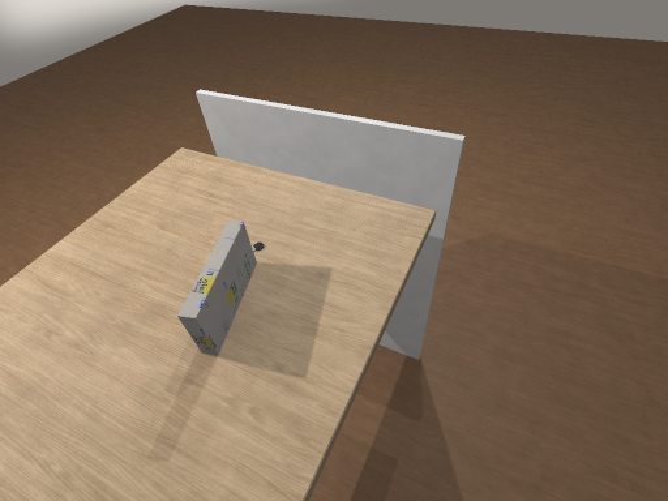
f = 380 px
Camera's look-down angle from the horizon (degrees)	47
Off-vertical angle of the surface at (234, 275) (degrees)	0
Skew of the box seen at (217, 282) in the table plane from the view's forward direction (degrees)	15
